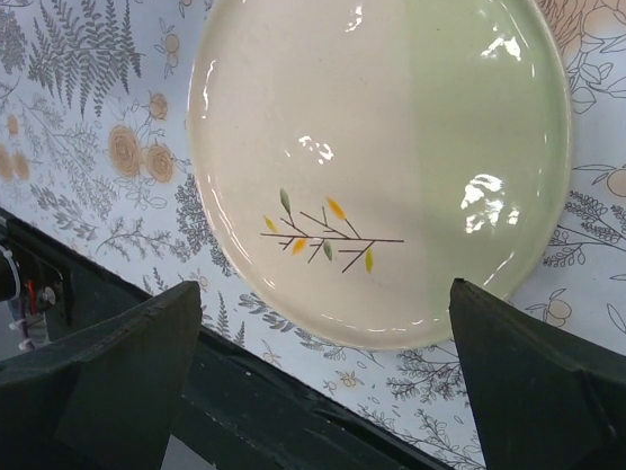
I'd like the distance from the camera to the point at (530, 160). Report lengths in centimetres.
17.7 centimetres

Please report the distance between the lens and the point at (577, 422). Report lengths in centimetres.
7.1 centimetres

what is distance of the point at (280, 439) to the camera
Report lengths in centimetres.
32.8 centimetres

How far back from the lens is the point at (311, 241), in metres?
0.250 metres

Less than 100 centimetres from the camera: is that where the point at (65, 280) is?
Yes

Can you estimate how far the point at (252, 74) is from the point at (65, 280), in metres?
0.322 metres

